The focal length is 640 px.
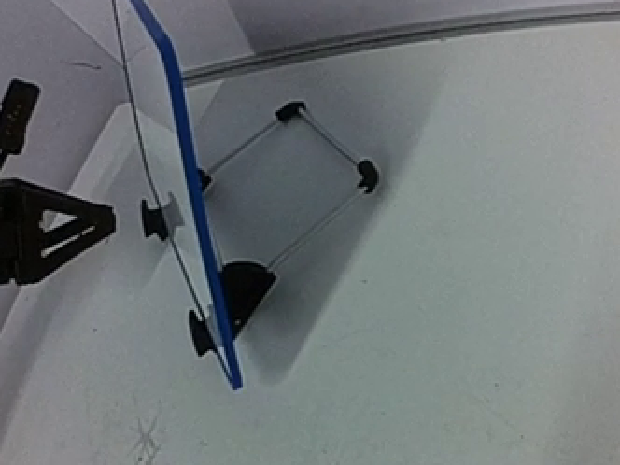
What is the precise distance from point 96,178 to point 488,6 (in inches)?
18.57

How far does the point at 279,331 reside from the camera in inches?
16.62

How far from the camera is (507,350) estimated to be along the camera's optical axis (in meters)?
0.319

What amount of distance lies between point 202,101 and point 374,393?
41.3 centimetres

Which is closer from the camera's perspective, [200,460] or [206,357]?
[200,460]

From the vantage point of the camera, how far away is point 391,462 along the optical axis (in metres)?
0.323

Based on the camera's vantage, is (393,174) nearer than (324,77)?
Yes

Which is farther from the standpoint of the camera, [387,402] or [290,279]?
[290,279]

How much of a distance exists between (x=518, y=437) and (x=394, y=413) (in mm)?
73

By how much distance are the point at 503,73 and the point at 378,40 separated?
160mm

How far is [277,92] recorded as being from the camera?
0.584m

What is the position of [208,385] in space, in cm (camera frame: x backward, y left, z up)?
(-43.5, 7.2, -10.5)

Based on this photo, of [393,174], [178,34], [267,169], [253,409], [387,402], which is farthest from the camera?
[178,34]

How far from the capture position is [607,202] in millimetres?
329

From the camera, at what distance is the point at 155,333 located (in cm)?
50.2

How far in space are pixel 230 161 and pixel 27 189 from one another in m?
0.189

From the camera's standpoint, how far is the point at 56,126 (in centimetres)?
77.1

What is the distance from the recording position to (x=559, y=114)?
0.382 meters

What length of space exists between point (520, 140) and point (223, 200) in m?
0.256

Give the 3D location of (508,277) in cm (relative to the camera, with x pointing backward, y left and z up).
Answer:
(-34.1, -10.9, -2.4)

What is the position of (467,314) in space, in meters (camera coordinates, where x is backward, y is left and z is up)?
(-0.345, -0.087, -0.045)

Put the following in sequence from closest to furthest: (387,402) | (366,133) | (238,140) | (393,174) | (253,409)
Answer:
(387,402) → (253,409) → (393,174) → (366,133) → (238,140)

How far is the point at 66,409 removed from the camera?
1.726 feet
